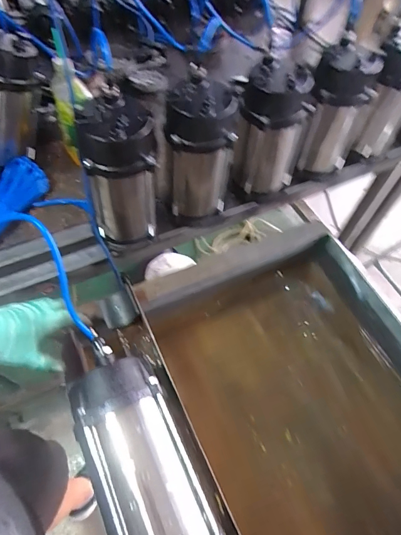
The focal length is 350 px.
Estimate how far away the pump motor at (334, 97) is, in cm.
74.1
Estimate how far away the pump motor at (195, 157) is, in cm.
64.5
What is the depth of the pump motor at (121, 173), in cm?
61.9
